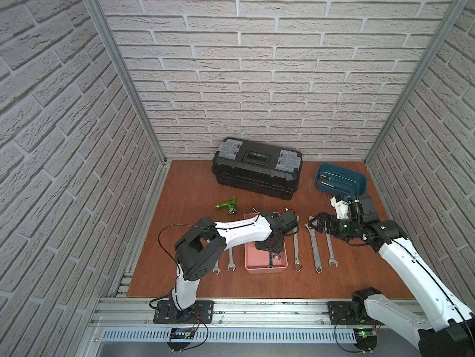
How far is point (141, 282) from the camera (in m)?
0.82
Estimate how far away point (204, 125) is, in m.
1.10
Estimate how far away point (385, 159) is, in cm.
111.4
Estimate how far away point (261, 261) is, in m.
0.87
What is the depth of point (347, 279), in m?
0.84
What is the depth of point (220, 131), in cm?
111.8
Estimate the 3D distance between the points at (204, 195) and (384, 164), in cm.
94.2
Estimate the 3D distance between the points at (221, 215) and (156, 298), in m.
0.41
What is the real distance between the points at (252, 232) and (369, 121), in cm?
88.2
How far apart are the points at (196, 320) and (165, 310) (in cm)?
11.8
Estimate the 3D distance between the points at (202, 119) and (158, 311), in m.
0.83
